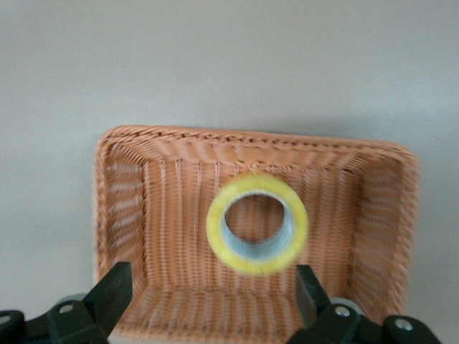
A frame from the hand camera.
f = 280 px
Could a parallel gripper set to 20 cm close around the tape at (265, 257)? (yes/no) yes
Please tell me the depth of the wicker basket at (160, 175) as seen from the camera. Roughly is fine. approx. 35 cm
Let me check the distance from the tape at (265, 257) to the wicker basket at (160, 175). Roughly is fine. approx. 16 cm
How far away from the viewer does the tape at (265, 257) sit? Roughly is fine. approx. 32 cm
